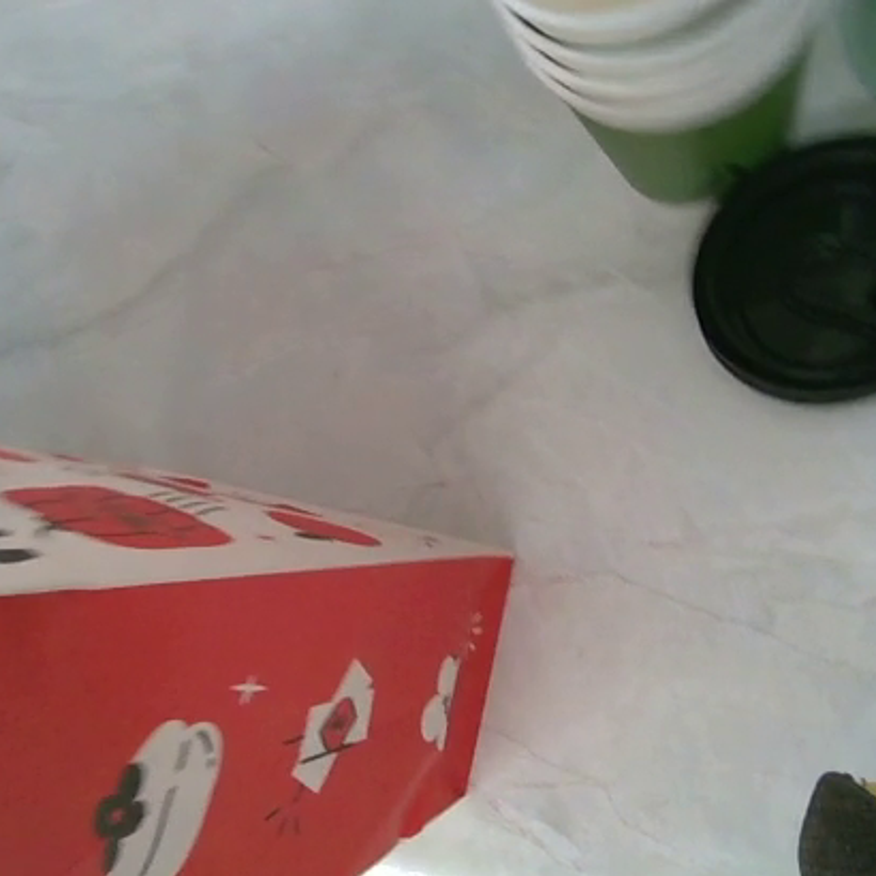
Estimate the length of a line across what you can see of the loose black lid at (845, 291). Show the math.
True span ≈ 8.9 cm
Edge pixels: (845, 135), (845, 400)
Span in the image = 400 - 135 = 265 px
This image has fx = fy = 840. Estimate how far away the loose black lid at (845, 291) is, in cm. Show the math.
Depth = focal length · true span / span in the image = 840 · 8.9 / 265 = 28.2 cm
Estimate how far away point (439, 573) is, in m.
0.279
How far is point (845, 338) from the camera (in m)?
0.287
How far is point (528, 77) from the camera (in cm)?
36.7
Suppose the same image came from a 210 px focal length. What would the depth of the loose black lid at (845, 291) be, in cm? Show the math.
Depth = focal length · true span / span in the image = 210 · 8.9 / 265 = 7.1 cm
